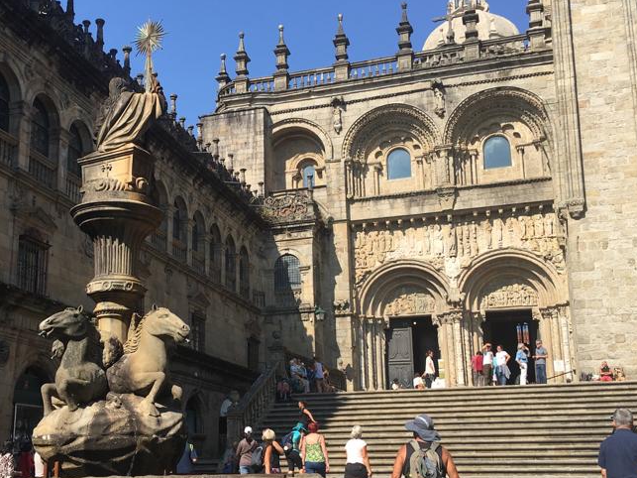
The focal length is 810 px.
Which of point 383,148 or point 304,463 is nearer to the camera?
point 304,463

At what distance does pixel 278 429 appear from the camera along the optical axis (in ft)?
78.6

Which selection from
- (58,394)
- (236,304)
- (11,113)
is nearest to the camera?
(58,394)

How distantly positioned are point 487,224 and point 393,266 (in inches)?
179

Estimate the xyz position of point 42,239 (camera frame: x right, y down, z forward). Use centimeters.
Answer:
(-736, 0, 2099)

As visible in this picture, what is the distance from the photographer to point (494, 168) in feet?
125

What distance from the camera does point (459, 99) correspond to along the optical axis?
3829cm

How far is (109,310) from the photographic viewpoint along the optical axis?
28.9 ft

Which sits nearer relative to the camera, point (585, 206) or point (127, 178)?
point (127, 178)

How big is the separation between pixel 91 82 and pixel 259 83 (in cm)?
1830

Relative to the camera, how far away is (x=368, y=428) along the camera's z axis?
22.6 meters

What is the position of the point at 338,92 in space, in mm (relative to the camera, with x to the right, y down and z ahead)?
(928, -7124, 40066)

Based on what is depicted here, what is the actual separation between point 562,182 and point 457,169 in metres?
9.05

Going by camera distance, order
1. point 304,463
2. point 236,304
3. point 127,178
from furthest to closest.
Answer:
1. point 236,304
2. point 304,463
3. point 127,178

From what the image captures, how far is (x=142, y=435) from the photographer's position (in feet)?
24.6

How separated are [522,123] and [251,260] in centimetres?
1388

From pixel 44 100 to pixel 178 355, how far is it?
359 inches

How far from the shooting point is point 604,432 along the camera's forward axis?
20.2 metres

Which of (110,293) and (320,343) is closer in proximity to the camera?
(110,293)

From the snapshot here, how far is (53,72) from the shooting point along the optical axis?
22.7 m

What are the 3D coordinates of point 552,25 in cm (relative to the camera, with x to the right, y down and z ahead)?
(868, -794, 3143)

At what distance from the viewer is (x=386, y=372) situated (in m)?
37.6

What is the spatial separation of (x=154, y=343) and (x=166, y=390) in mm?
511
